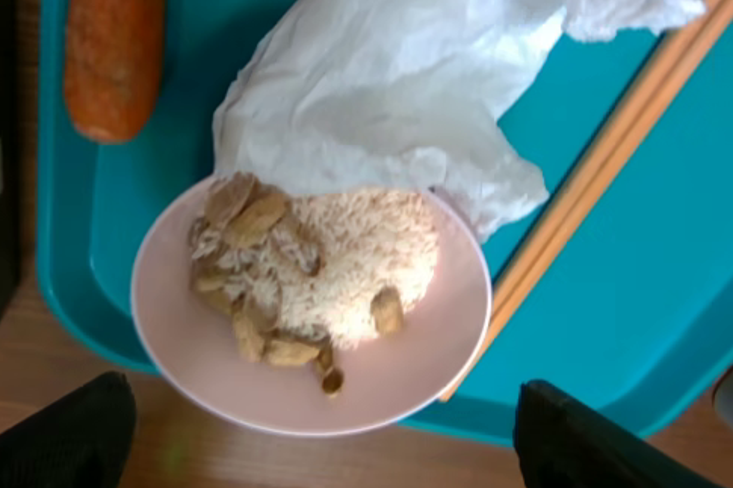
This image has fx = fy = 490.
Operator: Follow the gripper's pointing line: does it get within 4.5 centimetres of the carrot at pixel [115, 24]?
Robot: no
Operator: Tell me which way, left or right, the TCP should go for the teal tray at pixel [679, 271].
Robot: Looks like right.
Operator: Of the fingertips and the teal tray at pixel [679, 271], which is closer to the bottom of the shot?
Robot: The fingertips are closer to the bottom edge than the teal tray at pixel [679, 271].
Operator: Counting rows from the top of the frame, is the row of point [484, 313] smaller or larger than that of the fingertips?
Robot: The row number is smaller for point [484, 313].
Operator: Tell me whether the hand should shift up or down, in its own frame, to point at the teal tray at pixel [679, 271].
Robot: Go down.
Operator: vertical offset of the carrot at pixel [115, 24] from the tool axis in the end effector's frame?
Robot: Move the gripper 6.2 centimetres up.
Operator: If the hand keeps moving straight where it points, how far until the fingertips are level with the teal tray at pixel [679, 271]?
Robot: That'd be 11.1 centimetres.
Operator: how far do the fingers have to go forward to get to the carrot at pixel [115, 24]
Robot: The carrot at pixel [115, 24]: 7.9 centimetres.
